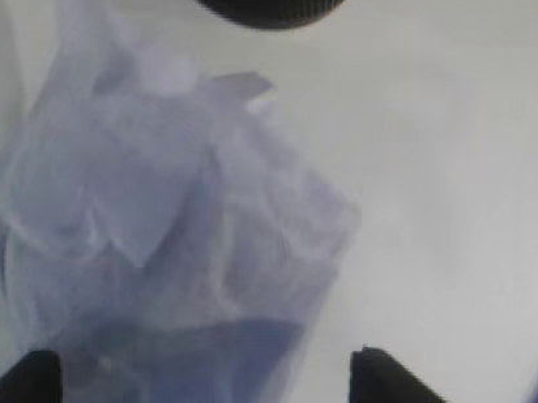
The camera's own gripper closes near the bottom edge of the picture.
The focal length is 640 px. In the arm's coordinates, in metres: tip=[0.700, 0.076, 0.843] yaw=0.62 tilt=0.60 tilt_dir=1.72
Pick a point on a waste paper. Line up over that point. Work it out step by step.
Waste paper: pixel (167, 287)
Going straight down, the gripper lands at: (196, 390)
Error right in the picture ≈ -0.010 m
Error up in the picture ≈ 0.019 m
Picture right, in the arm's axes = (cos(yaw), sin(yaw)) = (cos(0.62), sin(0.62)) = (0.814, 0.581)
Picture up, in the arm's axes = (-sin(yaw), cos(yaw)) = (-0.581, 0.814)
Move = error right * picture right + error up * picture up = -0.010 * (0.814, 0.581) + 0.019 * (-0.581, 0.814) = (-0.019, 0.010) m
Target = tip + move = (0.700, 0.076) + (-0.019, 0.010) = (0.681, 0.086) m
Distance to move = sqrt((-0.019)^2 + 0.010^2) = 0.021 m
Lined up before moving (within 0.02 m)? 0.021 >= 0.02, so no
